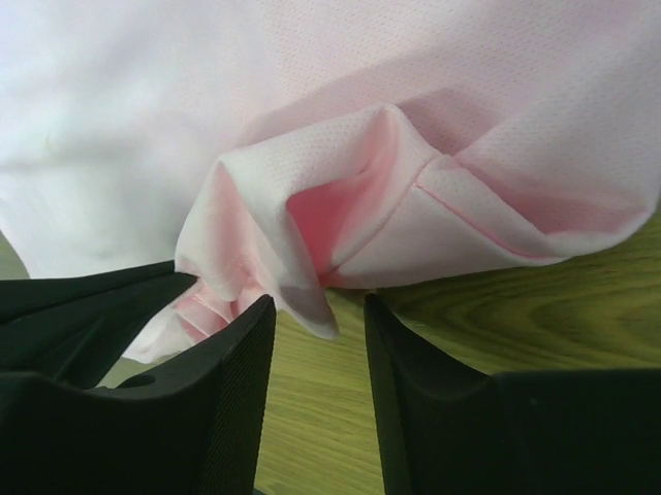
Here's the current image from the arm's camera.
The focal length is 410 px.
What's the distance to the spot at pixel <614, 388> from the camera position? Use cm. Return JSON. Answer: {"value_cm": 3.3}
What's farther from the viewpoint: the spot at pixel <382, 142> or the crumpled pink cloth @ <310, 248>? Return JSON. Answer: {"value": "crumpled pink cloth @ <310, 248>"}
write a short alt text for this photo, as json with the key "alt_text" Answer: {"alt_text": "a rumpled pale pink cloth on a wooden surface, with dark gripper fingers in the foreground"}
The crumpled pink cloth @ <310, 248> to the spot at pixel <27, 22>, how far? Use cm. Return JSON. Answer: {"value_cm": 20.3}
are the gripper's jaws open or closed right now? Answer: the jaws are open, with a gap between the two fingertips.
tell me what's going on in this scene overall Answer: a pale pink, finely textured fabric lies folded and bunched up on a surface with wood grain. dark gripper fingers reach in from the bottom of the view, and another dark pointed part comes in from the left, touching or close to the fabric.
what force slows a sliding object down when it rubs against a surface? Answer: friction
